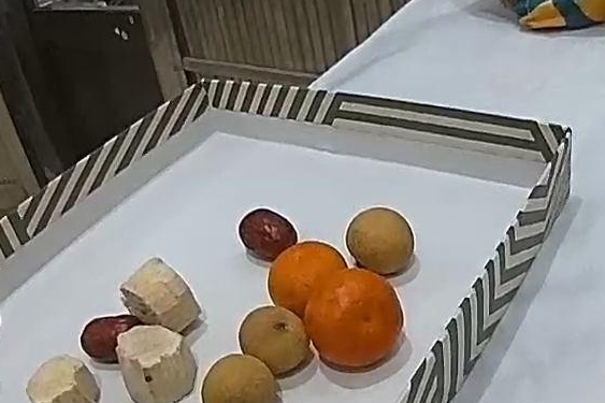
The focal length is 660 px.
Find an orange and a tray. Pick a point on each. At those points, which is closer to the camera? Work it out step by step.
Orange: at (351, 311), depth ≈ 22.0 cm
Tray: at (483, 184), depth ≈ 31.0 cm
Compare the depths: 22.0 < 31.0
Closer: orange
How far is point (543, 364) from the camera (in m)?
0.23
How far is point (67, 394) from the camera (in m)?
0.22
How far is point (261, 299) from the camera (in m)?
0.27
